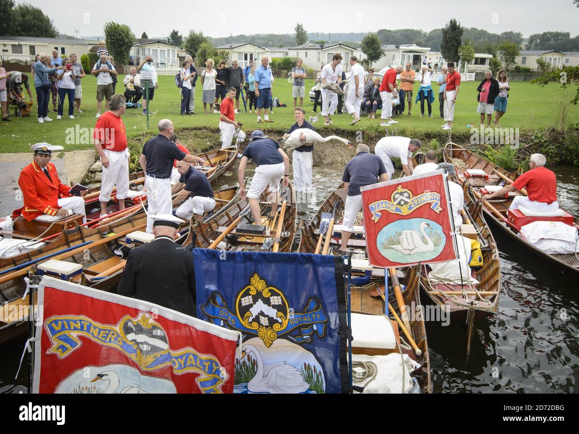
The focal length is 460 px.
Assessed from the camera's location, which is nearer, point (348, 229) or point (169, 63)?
point (348, 229)

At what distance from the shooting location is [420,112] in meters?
23.5

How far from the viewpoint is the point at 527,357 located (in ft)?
24.8

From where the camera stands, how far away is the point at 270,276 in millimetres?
4348

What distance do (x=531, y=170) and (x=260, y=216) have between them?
6.32m

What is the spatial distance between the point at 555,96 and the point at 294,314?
3380 centimetres

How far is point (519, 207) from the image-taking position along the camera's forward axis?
1101cm

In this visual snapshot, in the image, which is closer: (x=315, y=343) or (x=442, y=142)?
(x=315, y=343)

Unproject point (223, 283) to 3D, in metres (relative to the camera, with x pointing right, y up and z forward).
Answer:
(-0.65, -0.65, 4.50)

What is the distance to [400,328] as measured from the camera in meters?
6.88

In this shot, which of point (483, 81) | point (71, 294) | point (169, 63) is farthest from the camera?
point (169, 63)

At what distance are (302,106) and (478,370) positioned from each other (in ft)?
57.2

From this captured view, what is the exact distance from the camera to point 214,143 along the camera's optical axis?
18279 millimetres

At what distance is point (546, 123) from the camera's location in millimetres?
21088

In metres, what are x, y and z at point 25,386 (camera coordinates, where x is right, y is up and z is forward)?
(-3.73, -2.40, 6.50)

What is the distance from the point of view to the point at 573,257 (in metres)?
9.96

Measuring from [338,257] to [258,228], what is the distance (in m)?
5.56

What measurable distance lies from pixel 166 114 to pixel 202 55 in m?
36.1

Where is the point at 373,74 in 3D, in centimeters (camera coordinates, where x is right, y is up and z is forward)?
(436, 743, 2390)

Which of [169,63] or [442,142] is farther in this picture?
[169,63]

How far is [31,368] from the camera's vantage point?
4.34m

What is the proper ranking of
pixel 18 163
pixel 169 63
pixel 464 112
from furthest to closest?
1. pixel 169 63
2. pixel 464 112
3. pixel 18 163

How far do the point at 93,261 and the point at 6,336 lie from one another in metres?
2.39
